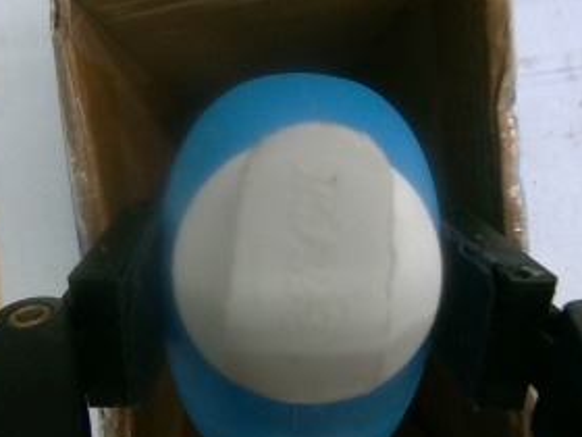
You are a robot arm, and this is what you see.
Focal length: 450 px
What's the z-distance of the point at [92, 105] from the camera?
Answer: 10.4 cm
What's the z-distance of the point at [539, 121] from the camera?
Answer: 26.8 cm
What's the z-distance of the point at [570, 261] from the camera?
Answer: 27.0 cm
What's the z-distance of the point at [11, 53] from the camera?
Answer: 25.9 cm
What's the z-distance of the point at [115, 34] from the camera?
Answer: 12.0 cm
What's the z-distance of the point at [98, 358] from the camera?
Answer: 7.0 cm
